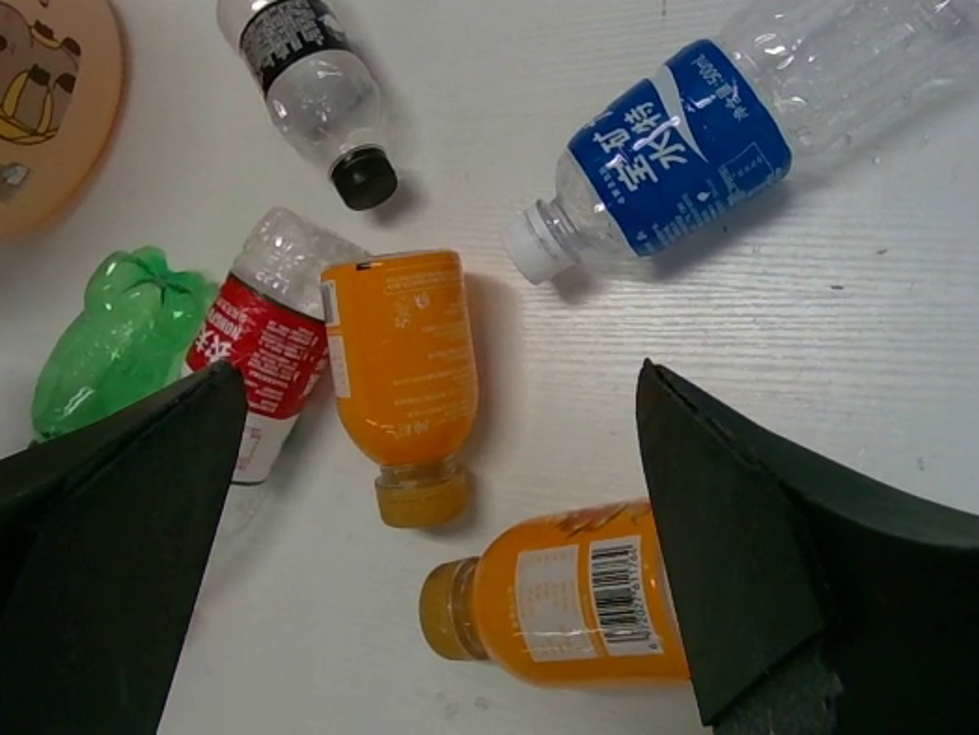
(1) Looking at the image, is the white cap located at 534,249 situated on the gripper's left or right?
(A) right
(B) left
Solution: (A)
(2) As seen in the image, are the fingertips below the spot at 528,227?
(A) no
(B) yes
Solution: (B)
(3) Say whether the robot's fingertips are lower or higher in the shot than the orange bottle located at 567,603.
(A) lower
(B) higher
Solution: (B)
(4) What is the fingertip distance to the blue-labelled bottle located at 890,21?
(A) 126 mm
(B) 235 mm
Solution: (B)
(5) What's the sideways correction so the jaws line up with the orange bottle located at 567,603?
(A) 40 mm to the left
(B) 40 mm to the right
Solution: (B)
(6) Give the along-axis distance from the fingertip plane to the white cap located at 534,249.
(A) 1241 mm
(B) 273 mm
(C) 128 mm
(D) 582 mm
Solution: (C)
